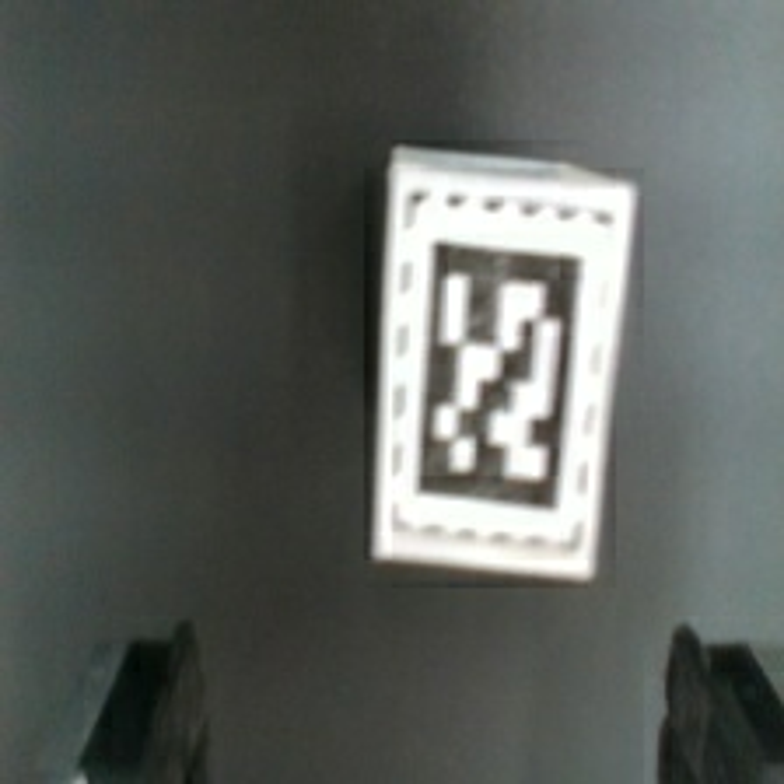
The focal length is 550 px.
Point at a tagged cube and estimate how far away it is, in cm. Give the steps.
Pixel: (505, 278)
Edge pixels: (381, 352), (615, 377)
Size in the image = sqrt((615 - 381)^2 + (377 - 352)^2) = 235 px
True size: about 3.1 cm
Distance = focal length * true size / size in the image = 550 * 3.1 / 235 = 7.3 cm
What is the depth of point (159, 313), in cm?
10.5
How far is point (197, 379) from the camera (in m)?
0.107
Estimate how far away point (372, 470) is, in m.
0.110
